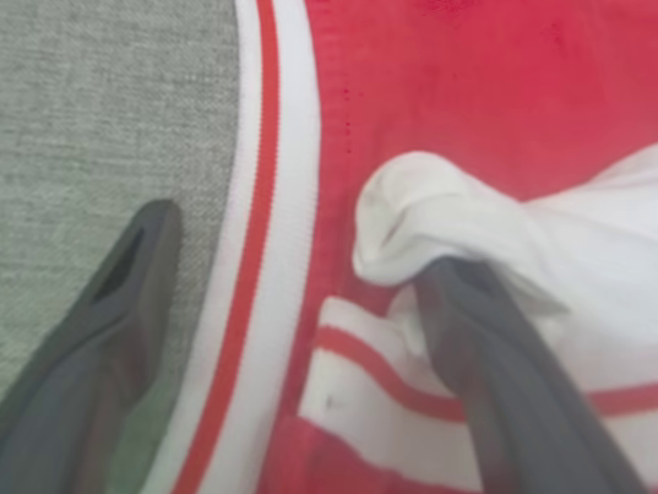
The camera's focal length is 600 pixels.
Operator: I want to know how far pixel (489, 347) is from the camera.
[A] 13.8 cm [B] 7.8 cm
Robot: B
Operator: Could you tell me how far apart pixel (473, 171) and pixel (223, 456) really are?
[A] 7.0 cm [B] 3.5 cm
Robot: A
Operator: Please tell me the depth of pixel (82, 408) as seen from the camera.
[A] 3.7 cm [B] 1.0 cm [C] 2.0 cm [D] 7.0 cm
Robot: D
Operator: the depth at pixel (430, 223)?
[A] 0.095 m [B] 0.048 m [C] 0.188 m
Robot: A
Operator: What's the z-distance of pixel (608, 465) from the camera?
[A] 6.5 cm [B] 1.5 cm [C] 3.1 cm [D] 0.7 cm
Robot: A
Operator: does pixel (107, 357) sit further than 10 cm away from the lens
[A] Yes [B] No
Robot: B
